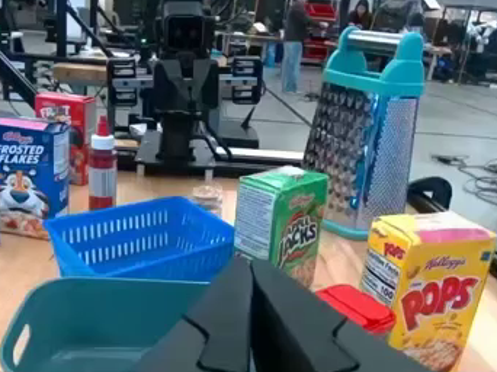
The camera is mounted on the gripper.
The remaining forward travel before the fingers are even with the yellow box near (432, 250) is 18 centimetres.
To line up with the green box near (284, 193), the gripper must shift right.
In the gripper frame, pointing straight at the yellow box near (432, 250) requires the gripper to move down.
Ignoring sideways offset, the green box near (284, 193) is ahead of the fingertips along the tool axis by 25 centimetres.
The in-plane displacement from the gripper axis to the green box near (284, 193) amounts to 5 centimetres right and 7 centimetres down.
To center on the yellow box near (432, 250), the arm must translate right.
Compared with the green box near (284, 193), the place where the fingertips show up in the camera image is lower.
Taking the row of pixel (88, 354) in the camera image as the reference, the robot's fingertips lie above it.
